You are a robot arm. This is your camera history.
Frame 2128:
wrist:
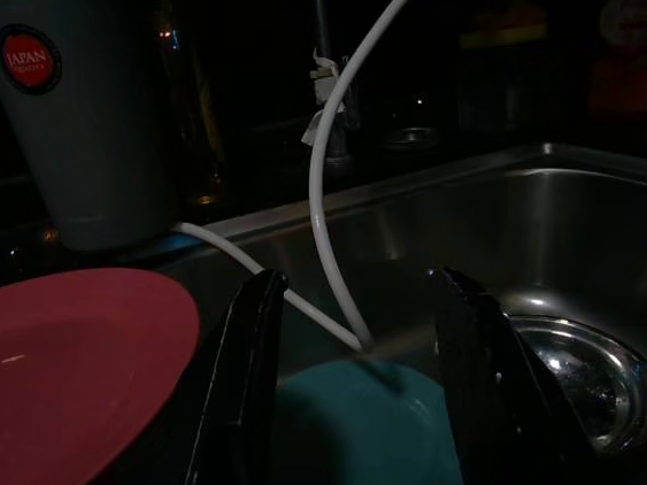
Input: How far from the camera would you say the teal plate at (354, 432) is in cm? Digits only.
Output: 44.9
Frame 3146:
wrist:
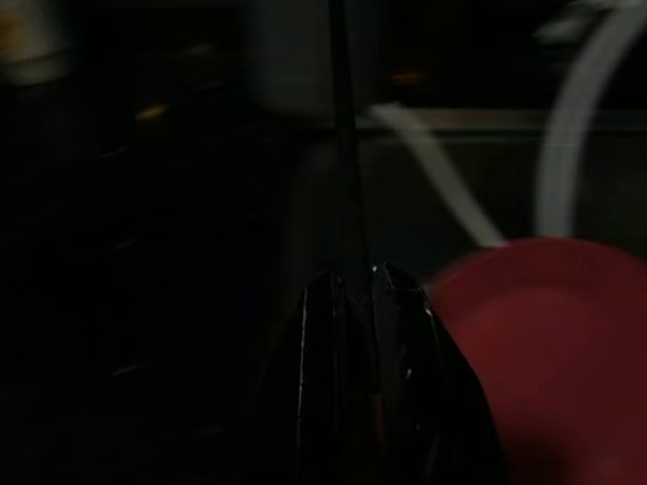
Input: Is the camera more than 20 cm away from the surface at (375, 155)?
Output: Yep.
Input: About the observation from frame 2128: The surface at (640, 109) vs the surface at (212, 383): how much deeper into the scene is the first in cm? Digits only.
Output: 44.9
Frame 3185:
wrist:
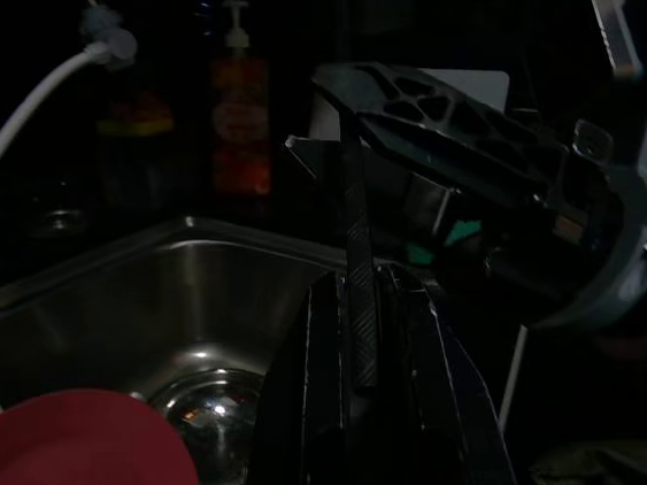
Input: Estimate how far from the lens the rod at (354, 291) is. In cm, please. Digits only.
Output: 9.2
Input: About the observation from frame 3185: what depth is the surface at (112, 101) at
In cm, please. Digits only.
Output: 60.7
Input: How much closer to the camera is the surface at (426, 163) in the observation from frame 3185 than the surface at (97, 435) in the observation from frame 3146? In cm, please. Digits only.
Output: 5.2
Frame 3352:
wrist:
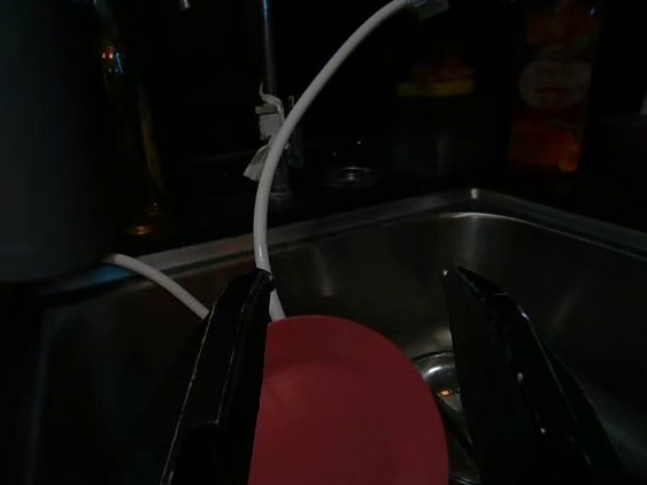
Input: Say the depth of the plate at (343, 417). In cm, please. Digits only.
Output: 36.0
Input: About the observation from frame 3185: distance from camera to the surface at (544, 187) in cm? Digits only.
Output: 13.3
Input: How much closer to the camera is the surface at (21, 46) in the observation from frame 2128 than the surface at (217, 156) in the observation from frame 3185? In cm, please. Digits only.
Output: 35.7
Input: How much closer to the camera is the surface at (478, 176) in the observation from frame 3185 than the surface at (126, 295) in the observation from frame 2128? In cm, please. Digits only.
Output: 14.9
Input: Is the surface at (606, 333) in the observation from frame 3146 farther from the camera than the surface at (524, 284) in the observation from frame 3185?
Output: Yep.
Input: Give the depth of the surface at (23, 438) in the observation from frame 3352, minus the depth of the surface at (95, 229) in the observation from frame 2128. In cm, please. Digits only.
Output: -12.4
